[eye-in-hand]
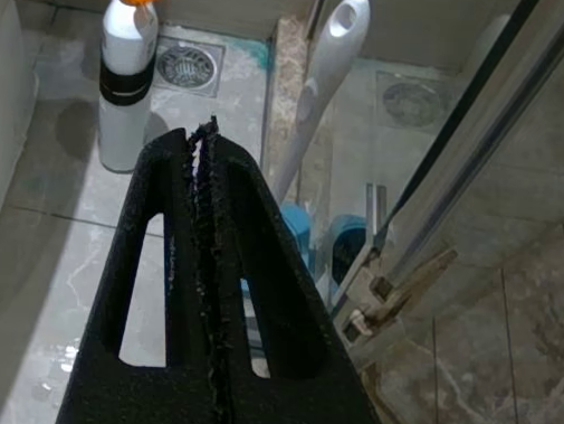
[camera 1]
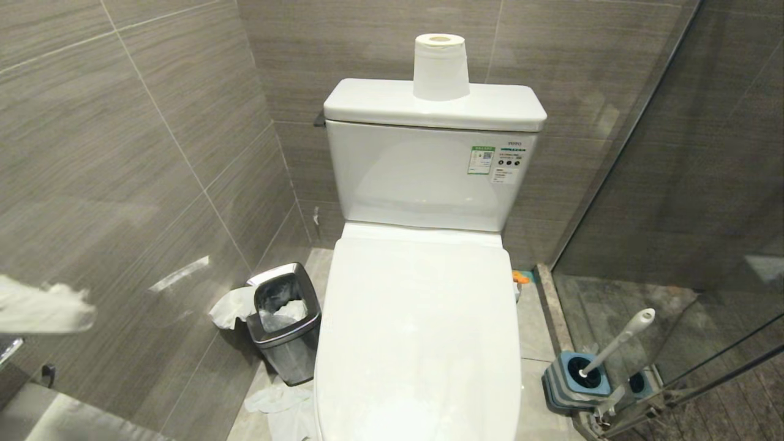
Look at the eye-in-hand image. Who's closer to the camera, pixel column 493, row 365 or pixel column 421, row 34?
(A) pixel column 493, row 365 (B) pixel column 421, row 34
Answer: (A)
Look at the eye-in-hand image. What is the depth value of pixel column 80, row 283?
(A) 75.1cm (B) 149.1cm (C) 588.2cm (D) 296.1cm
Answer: (A)
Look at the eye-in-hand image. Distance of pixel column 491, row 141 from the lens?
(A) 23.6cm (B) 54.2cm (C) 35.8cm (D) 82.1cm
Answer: (C)
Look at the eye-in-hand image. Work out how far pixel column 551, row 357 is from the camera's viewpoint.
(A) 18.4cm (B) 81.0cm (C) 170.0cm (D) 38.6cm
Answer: (B)
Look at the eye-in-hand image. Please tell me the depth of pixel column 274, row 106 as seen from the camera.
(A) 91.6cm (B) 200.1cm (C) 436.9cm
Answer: (A)
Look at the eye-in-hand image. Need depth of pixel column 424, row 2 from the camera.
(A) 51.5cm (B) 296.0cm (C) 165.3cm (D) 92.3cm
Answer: (D)
